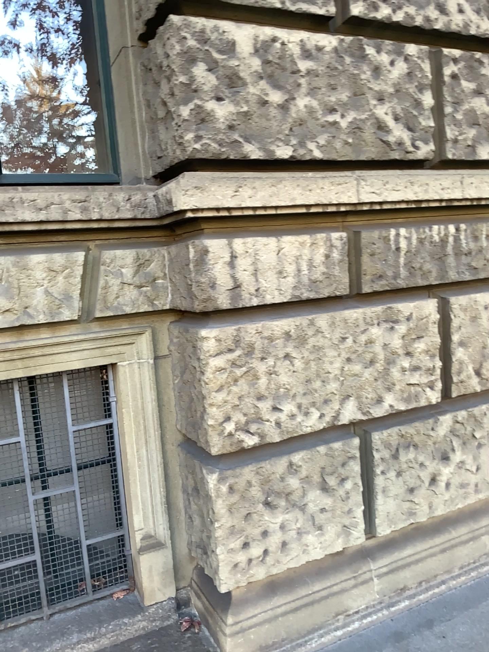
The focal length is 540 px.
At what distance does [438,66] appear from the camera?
2.22m

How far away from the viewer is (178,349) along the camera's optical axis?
2055mm

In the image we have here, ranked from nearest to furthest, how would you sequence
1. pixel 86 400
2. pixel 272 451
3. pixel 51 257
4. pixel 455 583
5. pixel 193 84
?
pixel 193 84
pixel 51 257
pixel 272 451
pixel 86 400
pixel 455 583

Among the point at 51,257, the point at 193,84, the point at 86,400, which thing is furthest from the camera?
the point at 86,400

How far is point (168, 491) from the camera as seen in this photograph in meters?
2.26

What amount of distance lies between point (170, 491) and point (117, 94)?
1.62 m

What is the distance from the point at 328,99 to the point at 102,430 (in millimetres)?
1587

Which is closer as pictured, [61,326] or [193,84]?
[193,84]

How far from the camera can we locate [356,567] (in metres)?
2.24

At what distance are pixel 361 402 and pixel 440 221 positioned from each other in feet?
2.78

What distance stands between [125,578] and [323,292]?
4.81 feet

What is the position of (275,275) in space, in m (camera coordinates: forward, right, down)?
(1.96, 0.11, -0.16)

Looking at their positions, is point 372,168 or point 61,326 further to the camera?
point 372,168

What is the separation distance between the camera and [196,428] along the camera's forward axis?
1985 mm

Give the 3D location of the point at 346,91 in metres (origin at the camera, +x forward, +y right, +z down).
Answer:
(2.04, 0.39, -0.86)

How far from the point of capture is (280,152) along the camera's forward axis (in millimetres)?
1931

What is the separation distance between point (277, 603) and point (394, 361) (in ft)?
3.44

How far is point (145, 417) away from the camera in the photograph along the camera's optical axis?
2.16 metres

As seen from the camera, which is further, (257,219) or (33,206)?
(257,219)

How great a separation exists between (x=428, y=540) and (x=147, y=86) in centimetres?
219

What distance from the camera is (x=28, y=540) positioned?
2137 millimetres

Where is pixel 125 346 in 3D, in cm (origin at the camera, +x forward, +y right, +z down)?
(209, -46, 11)

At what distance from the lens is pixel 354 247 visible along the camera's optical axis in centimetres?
210
